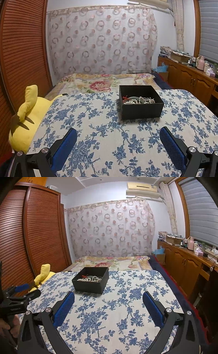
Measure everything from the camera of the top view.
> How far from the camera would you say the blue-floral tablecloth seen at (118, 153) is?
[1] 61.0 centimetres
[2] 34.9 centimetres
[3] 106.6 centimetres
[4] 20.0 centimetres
[4]
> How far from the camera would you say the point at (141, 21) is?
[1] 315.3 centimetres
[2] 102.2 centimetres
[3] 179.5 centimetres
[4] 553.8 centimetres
[3]
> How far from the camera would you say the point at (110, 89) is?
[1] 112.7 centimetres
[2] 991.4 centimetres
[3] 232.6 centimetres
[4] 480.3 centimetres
[1]
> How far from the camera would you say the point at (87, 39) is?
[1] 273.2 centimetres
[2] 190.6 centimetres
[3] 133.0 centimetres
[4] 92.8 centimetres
[2]
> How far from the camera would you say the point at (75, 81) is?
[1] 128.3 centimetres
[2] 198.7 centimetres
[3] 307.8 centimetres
[1]
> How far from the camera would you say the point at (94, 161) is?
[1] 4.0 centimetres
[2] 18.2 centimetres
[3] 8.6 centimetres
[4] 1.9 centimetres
[2]
